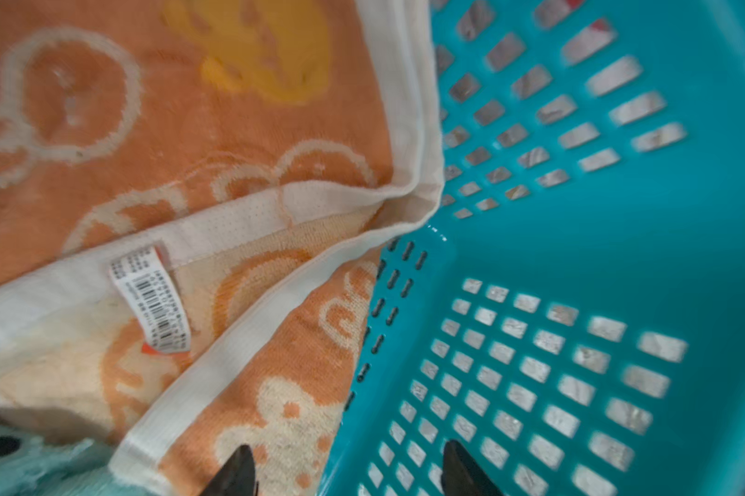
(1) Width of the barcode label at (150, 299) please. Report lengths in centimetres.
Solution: Maybe 1.5 centimetres.
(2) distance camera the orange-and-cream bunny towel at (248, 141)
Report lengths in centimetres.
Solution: Depth: 10.7 centimetres.
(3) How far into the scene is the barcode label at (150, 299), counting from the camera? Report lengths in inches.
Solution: 3.9 inches or so.
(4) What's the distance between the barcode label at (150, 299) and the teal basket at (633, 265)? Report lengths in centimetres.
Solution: Around 15.7 centimetres, point to point.
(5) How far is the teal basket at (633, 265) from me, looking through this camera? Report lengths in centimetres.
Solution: 10.2 centimetres from the camera.
